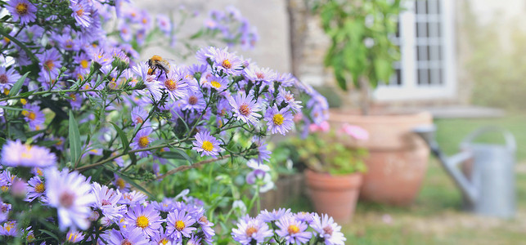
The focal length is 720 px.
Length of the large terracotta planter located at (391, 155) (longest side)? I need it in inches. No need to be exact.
It measures roughly 15 in.

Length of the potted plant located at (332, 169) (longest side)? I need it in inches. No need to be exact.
It measures roughly 16 in.

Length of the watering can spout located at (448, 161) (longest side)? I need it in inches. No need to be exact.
It measures roughly 15 in.

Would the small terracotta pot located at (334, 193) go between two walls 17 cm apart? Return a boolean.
false

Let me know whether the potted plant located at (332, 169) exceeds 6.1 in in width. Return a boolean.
true

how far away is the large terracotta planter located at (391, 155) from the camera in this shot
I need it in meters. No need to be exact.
Somewhere near 3.00 m.

